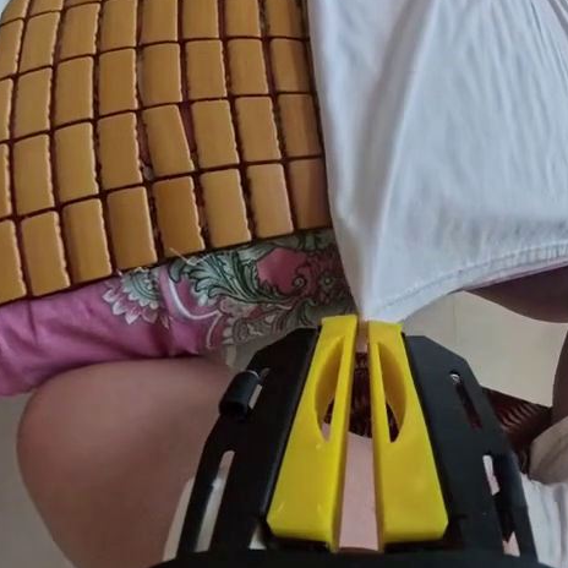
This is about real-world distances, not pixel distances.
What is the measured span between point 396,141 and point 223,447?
0.633ft

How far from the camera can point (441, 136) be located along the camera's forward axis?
8.51 inches

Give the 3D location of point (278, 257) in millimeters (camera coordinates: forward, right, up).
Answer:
(198, -3, 15)

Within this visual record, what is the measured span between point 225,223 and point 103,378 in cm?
10.9

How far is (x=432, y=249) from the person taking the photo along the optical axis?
0.225 m

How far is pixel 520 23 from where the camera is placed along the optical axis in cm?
24.6

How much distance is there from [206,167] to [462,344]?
37.75 inches

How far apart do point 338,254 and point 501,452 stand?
0.526ft

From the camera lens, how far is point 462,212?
0.728 feet

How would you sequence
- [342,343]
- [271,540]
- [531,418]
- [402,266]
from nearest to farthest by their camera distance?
[271,540] → [342,343] → [402,266] → [531,418]

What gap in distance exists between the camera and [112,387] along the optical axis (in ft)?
0.585

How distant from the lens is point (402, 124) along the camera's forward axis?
19.8 centimetres

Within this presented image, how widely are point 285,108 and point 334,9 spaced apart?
0.271ft

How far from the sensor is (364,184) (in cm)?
19.3

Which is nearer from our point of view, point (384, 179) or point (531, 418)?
point (384, 179)

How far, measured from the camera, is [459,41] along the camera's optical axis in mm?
222

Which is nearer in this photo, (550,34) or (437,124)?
(437,124)

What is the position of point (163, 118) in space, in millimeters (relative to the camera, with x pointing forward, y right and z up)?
(170, -67, 86)

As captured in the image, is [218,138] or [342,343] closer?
[342,343]

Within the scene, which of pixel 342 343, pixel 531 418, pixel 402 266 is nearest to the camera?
pixel 342 343

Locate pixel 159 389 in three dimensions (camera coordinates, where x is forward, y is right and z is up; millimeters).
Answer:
(184, -71, -56)

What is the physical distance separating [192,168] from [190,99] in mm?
40

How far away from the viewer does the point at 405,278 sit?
0.734ft
